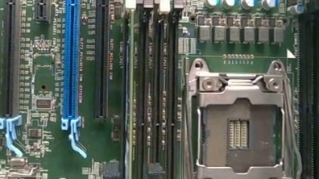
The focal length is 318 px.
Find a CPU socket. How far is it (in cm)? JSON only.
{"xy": [238, 128], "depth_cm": 22.3}
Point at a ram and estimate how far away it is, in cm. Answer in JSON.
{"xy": [130, 100], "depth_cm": 21.7}
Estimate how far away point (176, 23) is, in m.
0.22
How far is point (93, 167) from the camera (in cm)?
22.1
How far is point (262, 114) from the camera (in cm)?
22.3
